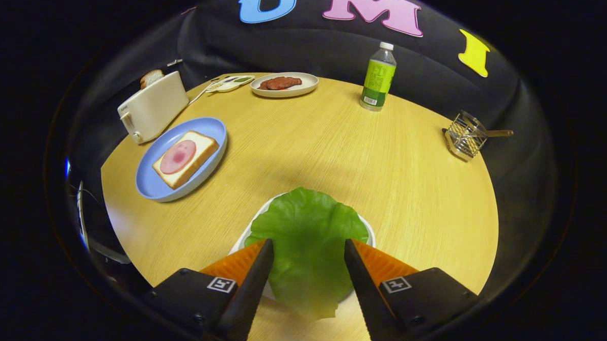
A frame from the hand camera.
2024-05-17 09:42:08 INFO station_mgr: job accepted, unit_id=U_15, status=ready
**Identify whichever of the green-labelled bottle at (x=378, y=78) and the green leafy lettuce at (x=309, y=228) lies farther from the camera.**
green-labelled bottle

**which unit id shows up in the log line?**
U_15

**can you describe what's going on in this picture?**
a two-fingered gripper is reaching over a light wooden table, with a leafy green piece of lettuce on a white dish between its fingers. around the table there's a blue plate with bread and a pink round slice, a white toaster, a plate of reddish-brown food, a bottle and a small wire basket. behind it all is a dark backdrop with colourful letters on it.

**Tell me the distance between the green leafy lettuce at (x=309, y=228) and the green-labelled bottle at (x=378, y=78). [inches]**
14.5

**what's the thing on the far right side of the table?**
it's a small metal wire basket with a handle.

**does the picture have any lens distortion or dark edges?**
yes, it has a strong fisheye look with black corners.

